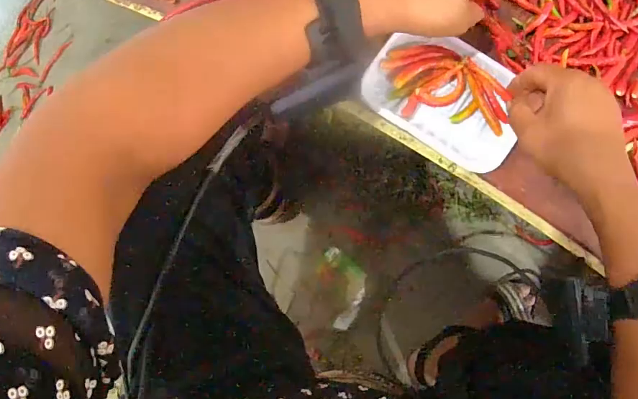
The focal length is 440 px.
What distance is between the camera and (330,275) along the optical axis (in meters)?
0.650

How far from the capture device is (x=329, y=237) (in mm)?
657

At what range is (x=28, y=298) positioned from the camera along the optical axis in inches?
5.10

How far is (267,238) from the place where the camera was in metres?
0.669

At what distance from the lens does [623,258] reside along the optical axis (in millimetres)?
221

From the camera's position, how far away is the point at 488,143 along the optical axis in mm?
354

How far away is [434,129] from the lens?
0.363 metres

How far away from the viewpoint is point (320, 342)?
647mm
